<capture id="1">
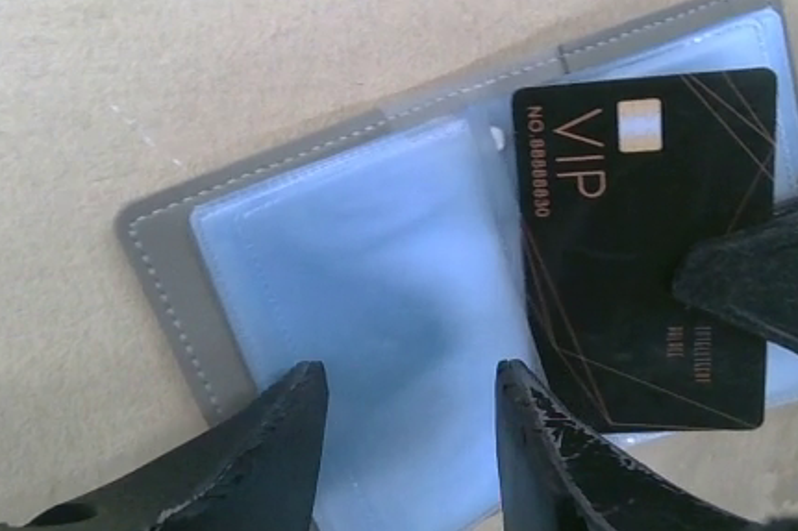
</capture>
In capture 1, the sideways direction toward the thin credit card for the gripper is right.
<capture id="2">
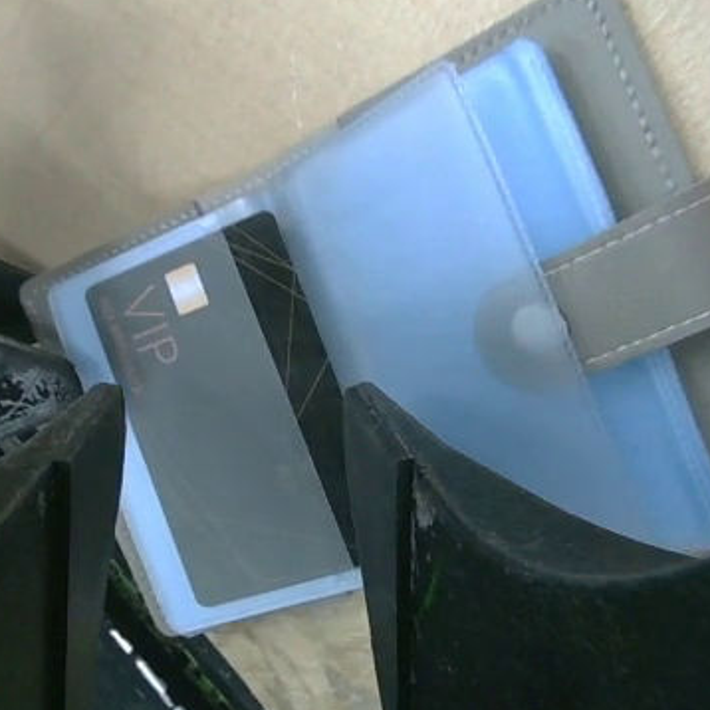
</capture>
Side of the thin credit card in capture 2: left.
